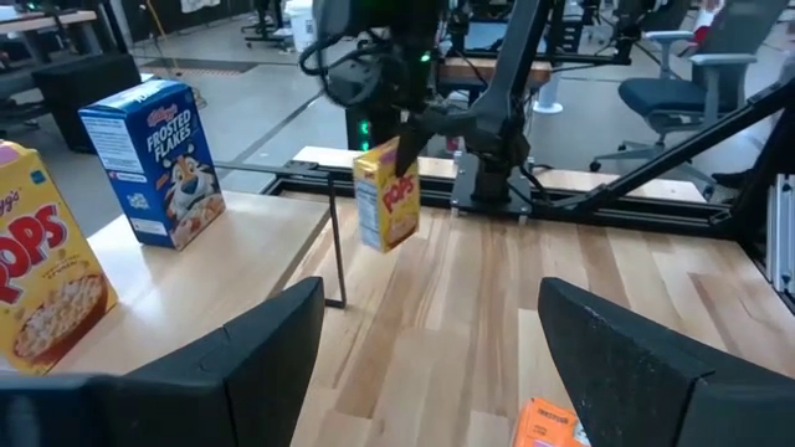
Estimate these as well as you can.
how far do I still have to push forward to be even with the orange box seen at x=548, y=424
Approximately 0.090m.
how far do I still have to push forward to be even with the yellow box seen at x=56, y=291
Approximately 0.120m.
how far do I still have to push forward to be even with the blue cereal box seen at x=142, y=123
Approximately 0.201m.
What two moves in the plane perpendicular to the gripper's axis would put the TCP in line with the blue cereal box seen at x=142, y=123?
Go 0.199m left and 0.027m up.
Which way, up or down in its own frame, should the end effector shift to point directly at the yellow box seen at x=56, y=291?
Move down.
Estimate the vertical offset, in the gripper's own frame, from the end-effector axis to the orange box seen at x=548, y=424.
Go 0.139m down.
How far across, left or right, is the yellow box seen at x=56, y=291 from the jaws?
Probably 0.223m left.
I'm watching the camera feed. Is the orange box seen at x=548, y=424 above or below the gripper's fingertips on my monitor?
The orange box seen at x=548, y=424 appears below the gripper's fingertips in the photo.
